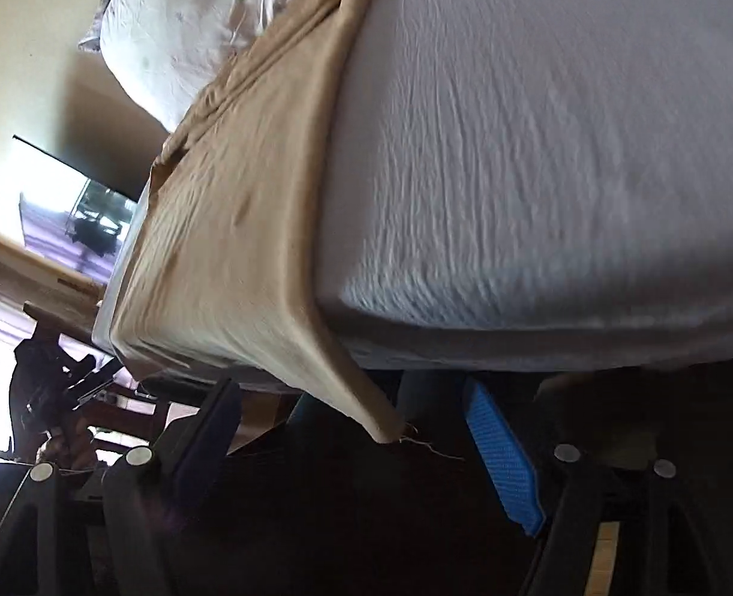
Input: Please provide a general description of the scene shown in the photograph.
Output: The photograph shows a bed with a pale grey sheet and a tan cover draped over its edge, with a white pillow at the upper left. Dark gripper jaws extend into the lower part of the view, and a reflective screen and wooden furniture are visible at the left.
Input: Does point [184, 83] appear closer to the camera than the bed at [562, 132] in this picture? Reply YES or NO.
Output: NO.
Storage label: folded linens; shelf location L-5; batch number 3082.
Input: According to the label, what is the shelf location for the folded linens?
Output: Shelf L-5
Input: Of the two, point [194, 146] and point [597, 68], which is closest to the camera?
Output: point [597, 68]
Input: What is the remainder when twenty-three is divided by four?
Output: The remainder is three.
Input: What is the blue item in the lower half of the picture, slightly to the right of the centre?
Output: A textured gripper finger pad
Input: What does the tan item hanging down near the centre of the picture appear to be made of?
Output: Fabric
